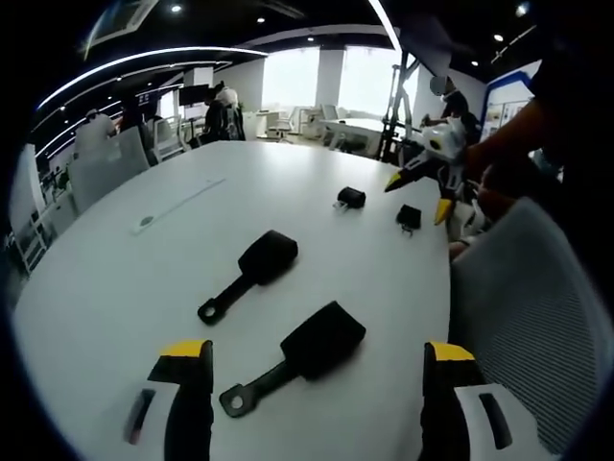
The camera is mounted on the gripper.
Now find how far the point at 227,158 is from the point at 432,239. Answer in mm.
=> Roughly 710 millimeters
What's the depth to the point at 364,99? Answer in mm.
=> Roughly 3469 millimeters
I'd like to know the distance between the point at 166,323 and the point at 399,328. Answer in mm.
=> Roughly 283 millimeters
